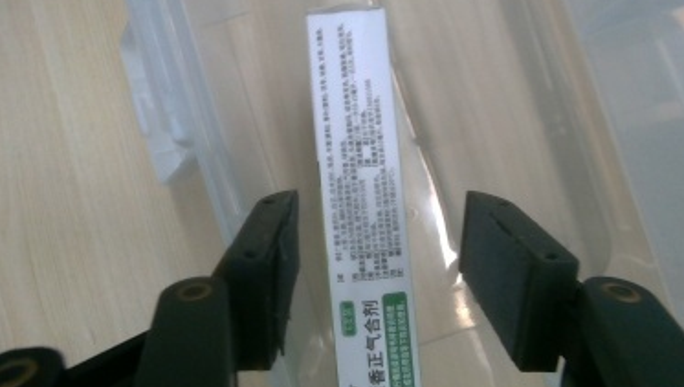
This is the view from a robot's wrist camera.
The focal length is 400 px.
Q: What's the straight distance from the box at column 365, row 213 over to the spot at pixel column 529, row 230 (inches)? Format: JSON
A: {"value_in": 2.4}
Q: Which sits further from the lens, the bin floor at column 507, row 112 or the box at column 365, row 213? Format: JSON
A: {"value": "bin floor"}
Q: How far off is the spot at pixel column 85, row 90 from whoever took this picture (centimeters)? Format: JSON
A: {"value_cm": 23.2}
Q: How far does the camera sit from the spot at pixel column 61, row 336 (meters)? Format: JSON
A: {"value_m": 0.227}
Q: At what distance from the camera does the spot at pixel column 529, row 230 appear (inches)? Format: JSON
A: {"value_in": 3.2}
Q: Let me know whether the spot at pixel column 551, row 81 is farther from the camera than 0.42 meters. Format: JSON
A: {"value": false}
